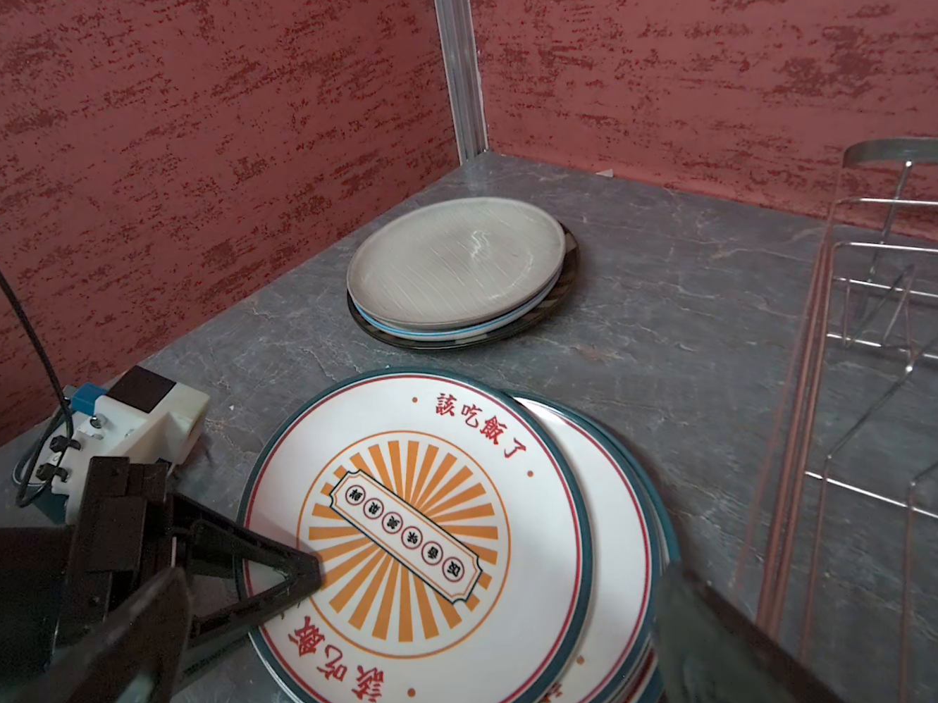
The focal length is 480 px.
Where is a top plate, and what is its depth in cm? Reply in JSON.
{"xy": [466, 257], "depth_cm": 46.9}
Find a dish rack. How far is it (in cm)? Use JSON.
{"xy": [922, 530], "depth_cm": 23.9}
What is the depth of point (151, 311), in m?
0.564
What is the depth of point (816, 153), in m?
0.436
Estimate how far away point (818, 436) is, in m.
0.286
